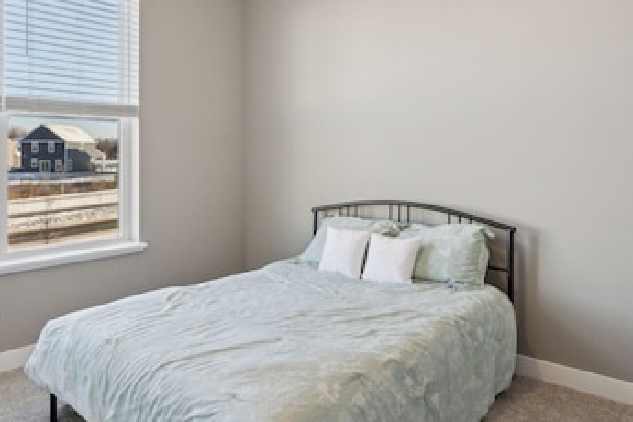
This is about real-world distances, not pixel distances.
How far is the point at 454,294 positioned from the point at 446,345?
54 cm

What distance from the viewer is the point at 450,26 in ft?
10.6

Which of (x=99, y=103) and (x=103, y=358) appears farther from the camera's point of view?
(x=99, y=103)

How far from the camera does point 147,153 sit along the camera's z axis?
140 inches

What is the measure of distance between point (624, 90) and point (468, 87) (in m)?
0.79

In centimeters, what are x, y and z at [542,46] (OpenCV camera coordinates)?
(123, -92, 295)

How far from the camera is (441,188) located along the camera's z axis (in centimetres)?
339

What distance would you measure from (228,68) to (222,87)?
0.17m

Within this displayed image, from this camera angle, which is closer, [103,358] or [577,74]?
[103,358]

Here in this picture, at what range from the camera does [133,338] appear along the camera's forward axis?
6.85 ft

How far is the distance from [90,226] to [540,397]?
9.30ft

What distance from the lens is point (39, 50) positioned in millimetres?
2938

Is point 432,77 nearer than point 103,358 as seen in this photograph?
No

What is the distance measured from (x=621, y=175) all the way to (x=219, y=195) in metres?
2.68

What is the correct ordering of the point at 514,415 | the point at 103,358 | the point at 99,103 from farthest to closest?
1. the point at 99,103
2. the point at 514,415
3. the point at 103,358

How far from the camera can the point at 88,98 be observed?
3222mm

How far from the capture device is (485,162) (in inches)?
126

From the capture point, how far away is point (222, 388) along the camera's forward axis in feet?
5.68

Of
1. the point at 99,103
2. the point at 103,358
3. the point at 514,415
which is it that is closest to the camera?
the point at 103,358

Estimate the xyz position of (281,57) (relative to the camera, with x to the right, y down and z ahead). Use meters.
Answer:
(-0.29, -1.23, 4.05)

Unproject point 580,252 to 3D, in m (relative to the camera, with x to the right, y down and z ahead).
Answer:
(1.38, 0.20, 2.98)

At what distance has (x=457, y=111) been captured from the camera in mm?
3268

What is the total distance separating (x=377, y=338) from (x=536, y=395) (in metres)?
1.26
